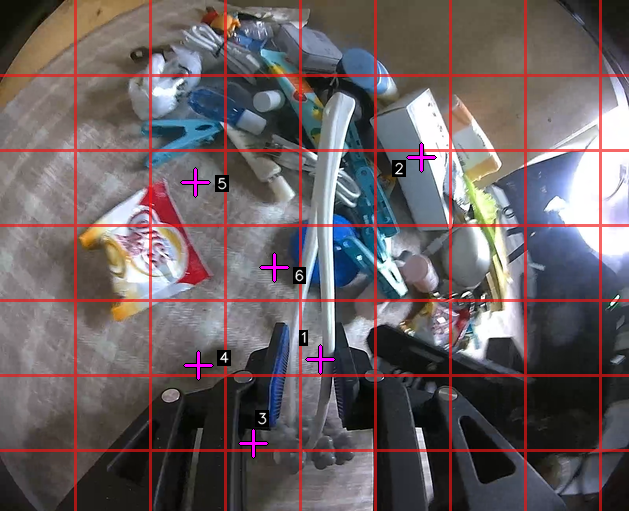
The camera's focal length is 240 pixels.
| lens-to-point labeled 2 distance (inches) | 6.2 |
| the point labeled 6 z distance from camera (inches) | 5.4 |
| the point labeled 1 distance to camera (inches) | 5.6 |
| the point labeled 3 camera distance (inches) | 4.4 |
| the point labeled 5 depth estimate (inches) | 4.7 |
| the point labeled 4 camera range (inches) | 4.2 |
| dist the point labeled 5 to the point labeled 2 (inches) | 6.2 |
